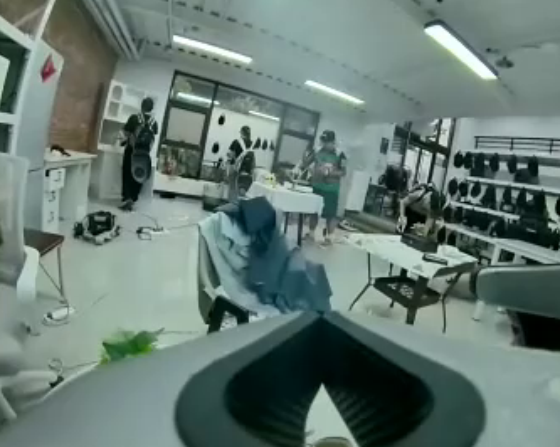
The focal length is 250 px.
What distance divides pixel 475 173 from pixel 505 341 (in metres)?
2.29

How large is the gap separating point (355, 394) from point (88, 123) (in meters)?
4.63

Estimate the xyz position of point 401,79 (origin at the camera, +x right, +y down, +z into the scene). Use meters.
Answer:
(1.883, -2.256, 3.310)

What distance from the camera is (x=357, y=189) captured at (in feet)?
15.28

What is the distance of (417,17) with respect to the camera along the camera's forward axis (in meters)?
1.68

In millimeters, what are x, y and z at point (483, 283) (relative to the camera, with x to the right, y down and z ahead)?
(133, 45, 138)

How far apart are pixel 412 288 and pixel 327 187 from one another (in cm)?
172.4

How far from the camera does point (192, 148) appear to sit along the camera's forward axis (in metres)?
4.76

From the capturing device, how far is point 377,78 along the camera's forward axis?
3.50 meters

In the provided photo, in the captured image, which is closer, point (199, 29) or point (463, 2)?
point (463, 2)

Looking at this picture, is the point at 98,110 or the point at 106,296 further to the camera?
the point at 98,110

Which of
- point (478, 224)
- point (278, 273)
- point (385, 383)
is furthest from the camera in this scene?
point (478, 224)

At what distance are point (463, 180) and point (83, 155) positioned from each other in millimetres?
4696

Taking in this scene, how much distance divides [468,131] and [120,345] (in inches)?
213.45

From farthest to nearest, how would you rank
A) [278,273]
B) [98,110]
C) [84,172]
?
[98,110] → [84,172] → [278,273]

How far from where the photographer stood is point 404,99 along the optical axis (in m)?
4.01

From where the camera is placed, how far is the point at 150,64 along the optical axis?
3.99 metres

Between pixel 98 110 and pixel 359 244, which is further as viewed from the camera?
pixel 98 110

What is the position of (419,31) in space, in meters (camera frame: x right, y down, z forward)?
(1.480, -2.081, 2.015)

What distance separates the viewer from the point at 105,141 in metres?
3.58

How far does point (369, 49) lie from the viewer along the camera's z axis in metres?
2.74

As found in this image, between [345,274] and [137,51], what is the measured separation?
4764mm

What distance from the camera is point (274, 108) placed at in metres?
4.61
